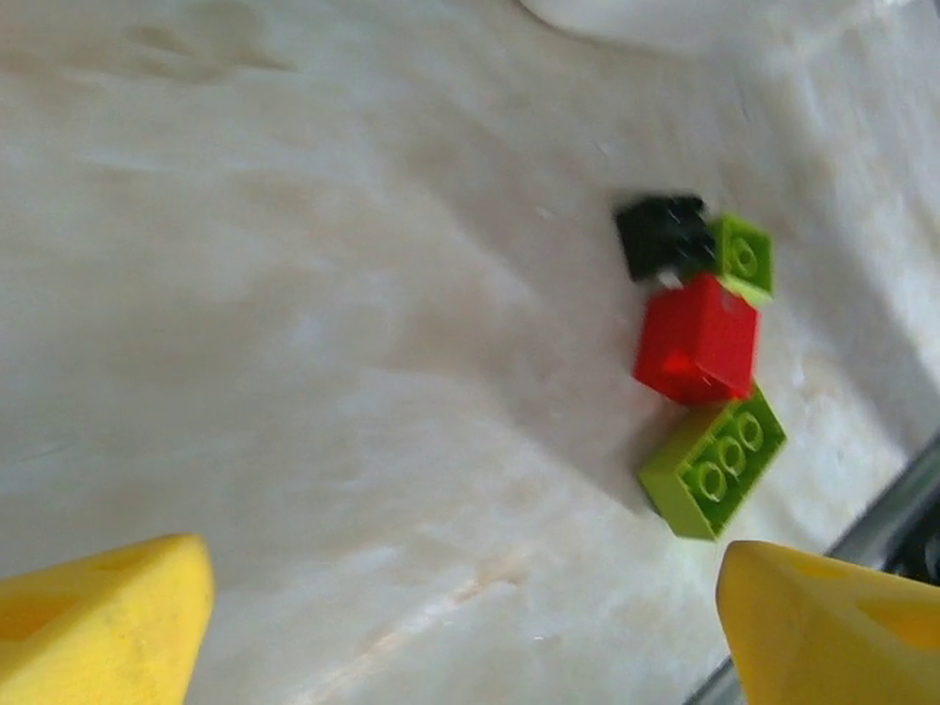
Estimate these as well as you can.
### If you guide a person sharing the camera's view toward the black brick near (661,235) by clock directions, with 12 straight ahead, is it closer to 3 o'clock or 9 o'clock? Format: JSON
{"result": "3 o'clock"}

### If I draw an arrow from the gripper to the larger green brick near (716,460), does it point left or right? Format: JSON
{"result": "right"}

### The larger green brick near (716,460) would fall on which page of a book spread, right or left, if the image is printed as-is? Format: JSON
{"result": "right"}

